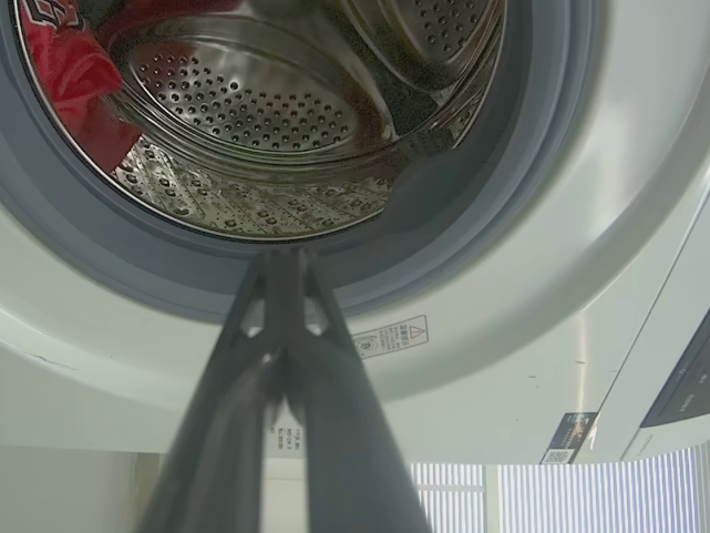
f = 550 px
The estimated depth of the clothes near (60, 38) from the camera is 16.1 inches.
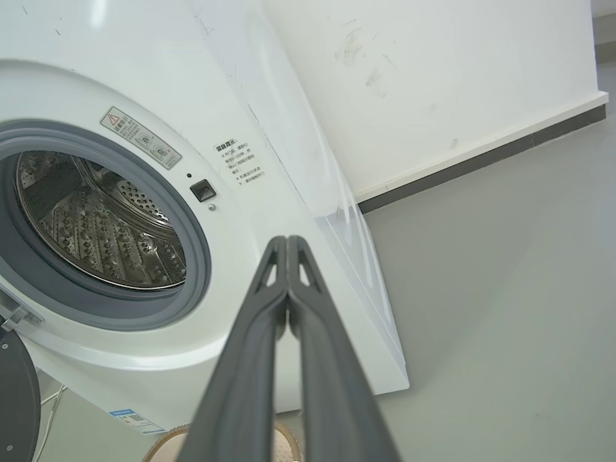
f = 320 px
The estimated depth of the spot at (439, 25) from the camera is 30.0 inches.
